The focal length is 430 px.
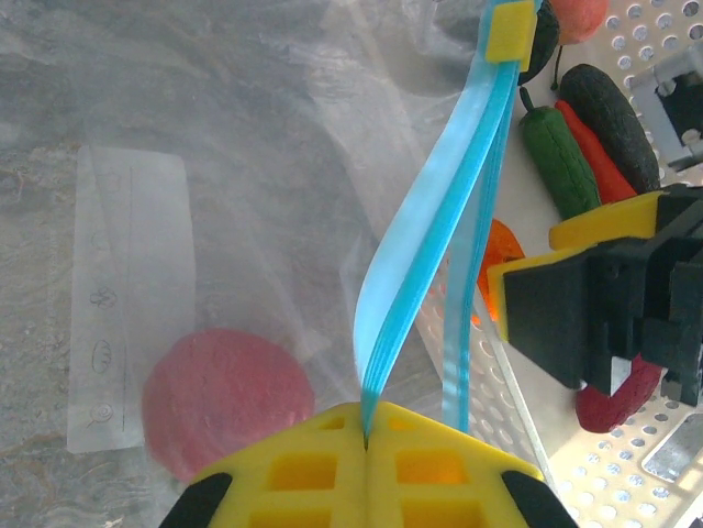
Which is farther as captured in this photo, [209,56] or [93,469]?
[209,56]

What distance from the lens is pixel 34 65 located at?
18.5 centimetres

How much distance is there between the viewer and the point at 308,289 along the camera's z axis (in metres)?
0.238

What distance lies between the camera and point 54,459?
18.9 centimetres

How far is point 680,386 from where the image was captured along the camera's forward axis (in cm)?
15.8

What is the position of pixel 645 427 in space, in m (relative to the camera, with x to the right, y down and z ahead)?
(0.205, 0.115, 0.303)

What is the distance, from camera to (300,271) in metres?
0.236

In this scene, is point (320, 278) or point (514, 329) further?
point (320, 278)

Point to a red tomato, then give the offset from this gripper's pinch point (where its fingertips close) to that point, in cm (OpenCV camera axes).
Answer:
[225,396], offset (-6.8, 3.2, 12.7)

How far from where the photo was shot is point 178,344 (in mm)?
210

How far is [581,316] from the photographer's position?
0.170 m

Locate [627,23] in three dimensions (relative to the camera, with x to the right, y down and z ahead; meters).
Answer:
(0.191, -0.170, 0.301)

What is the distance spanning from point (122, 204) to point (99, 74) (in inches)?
2.35

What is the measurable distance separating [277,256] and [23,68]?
137 millimetres

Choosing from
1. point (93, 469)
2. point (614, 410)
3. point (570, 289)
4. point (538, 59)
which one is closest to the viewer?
point (570, 289)

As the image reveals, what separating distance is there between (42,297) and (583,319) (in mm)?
229

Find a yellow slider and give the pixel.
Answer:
(511,30)

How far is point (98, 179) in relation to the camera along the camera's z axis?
0.642 feet

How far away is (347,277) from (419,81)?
128mm
